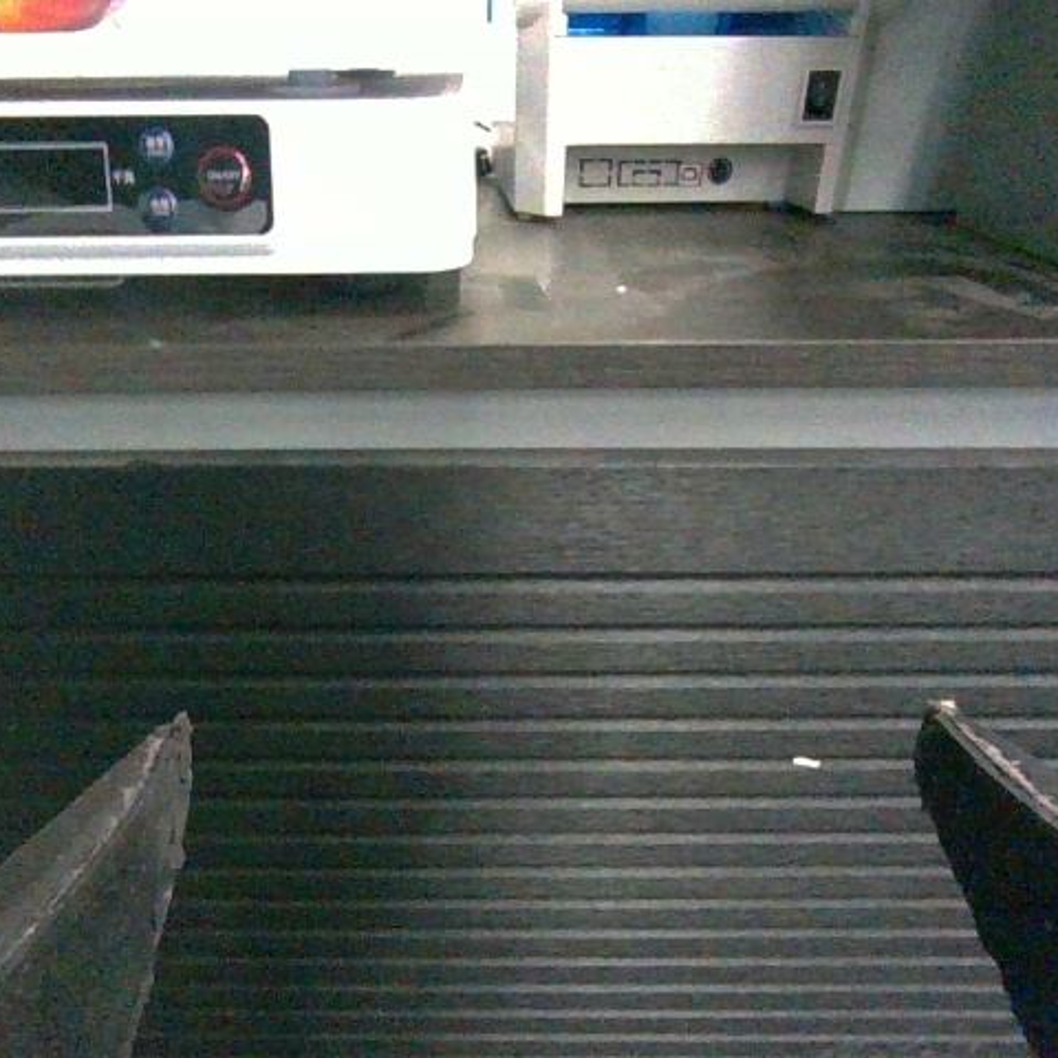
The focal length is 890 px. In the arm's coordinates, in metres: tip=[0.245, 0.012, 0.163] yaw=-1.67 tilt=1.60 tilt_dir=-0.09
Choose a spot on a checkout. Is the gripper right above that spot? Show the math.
Checkout: pixel (622, 331)
Where the gripper would land: (532, 878)
Gap right in the picture: about 0.040 m
Gap up in the picture: about 0.222 m
Picture right, in the arm's axes = (cos(yaw), sin(yaw)) = (cos(-1.67), sin(-1.67)) = (-0.099, -0.995)
Picture up, in the arm's axes = (-sin(yaw), cos(yaw)) = (0.995, -0.099)
Move = gap right * picture right + gap up * picture up = 0.040 * (-0.099, -0.995) + 0.222 * (0.995, -0.099) = (0.217, -0.062) m
Target = tip + move = (0.245, 0.012) + (0.217, -0.062) = (0.462, -0.050) m
Length of the move = sqrt(0.217^2 + (-0.062)^2) = 0.226 m
Lined up (within 0.02 m)? 0.226 >= 0.02, so no
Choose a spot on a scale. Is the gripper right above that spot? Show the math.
Scale: pixel (338, 186)
Where the gripper would land: (532, 878)
Gap right in the picture: about -0.054 m
Gap up in the picture: about 0.226 m
Picture right, in the arm's axes = (cos(yaw), sin(yaw)) = (cos(-1.67), sin(-1.67)) = (-0.099, -0.995)
Picture up, in the arm's axes = (-sin(yaw), cos(yaw)) = (0.995, -0.099)
Move = gap right * picture right + gap up * picture up = -0.054 * (-0.099, -0.995) + 0.226 * (0.995, -0.099) = (0.230, 0.031) m
Target = tip + move = (0.245, 0.012) + (0.230, 0.031) = (0.475, 0.043) m
Length of the move = sqrt(0.230^2 + 0.031^2) = 0.232 m
Lined up (within 0.02 m)? 0.232 >= 0.02, so no
